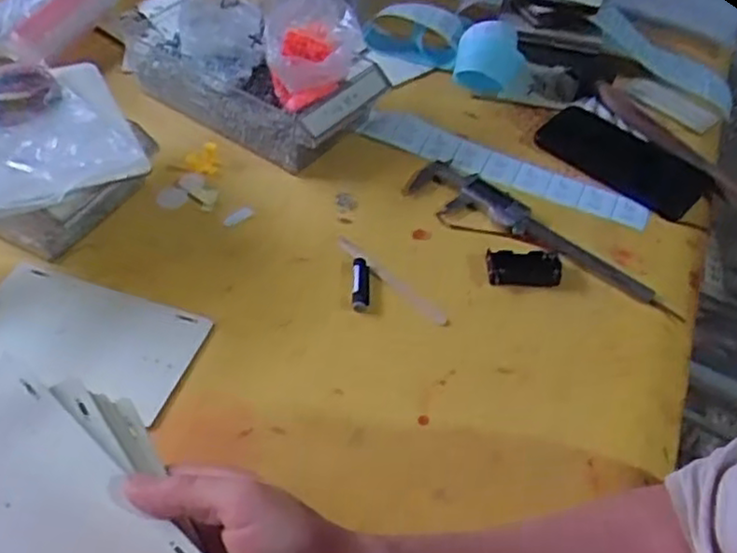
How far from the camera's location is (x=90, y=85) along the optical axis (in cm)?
63.9

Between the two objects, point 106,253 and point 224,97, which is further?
point 224,97

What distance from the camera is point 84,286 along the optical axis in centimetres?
56.5

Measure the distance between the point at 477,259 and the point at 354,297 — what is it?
0.395 ft

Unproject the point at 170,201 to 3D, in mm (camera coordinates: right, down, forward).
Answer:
(-177, -67, 648)

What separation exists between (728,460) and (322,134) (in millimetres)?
419

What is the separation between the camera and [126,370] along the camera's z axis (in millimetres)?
514

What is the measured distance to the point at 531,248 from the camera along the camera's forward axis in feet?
2.063

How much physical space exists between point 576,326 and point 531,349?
4.7cm

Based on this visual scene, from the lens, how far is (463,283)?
60.8cm

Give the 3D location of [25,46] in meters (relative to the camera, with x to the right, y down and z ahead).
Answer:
(-0.368, -0.247, 0.778)

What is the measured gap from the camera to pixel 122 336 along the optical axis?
0.531 metres

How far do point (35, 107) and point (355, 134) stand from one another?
29.1cm

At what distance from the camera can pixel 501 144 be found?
2.457ft

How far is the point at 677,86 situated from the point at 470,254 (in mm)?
381

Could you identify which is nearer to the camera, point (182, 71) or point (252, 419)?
point (252, 419)

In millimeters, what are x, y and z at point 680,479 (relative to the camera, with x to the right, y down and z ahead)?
(180, 117, 417)

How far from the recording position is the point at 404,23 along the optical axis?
32.94 inches

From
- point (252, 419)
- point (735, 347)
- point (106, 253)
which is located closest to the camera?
point (252, 419)

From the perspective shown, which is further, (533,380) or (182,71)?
(182,71)

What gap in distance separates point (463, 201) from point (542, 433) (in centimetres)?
24.4

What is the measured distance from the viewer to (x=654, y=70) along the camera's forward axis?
0.832 m

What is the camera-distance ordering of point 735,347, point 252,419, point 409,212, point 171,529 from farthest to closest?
1. point 735,347
2. point 409,212
3. point 252,419
4. point 171,529
